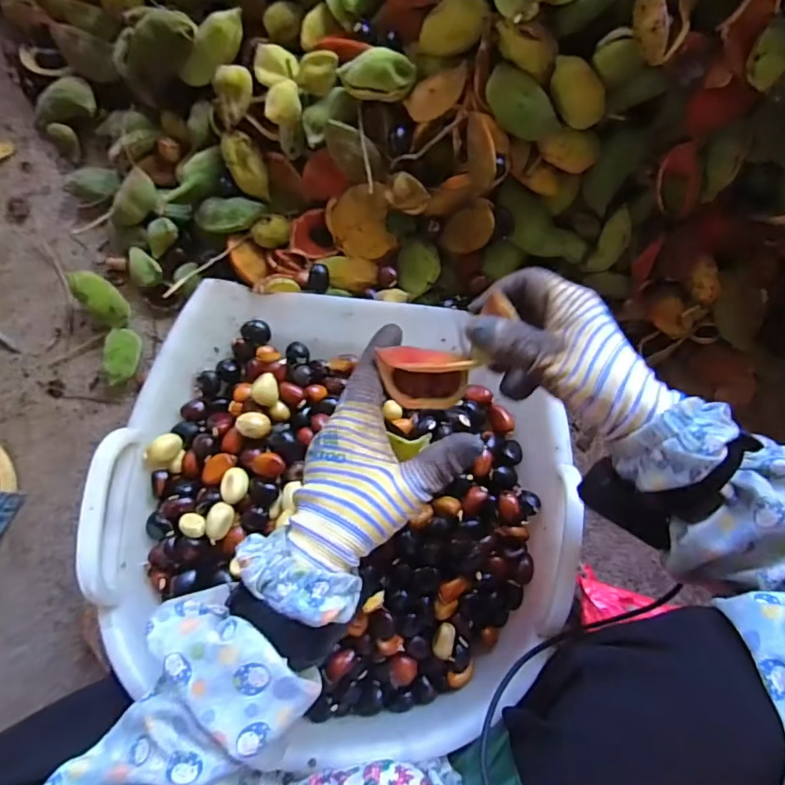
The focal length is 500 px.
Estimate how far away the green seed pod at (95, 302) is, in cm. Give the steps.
Endpoints: (68, 273), (128, 324)
True span ≈ 9.0 cm
Span in the image = √((128 - 68)² + (324 - 273)²) = 79 px
Depth = focal length × true span / span in the image = 500 × 9.0 / 79 = 57.0 cm
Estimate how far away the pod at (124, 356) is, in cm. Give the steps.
Endpoints: (122, 327), (122, 384)
True span ≈ 6.6 cm
Span in the image = 384 - 327 = 57 px
Depth = focal length × true span / span in the image = 500 × 6.6 / 57 = 57.9 cm
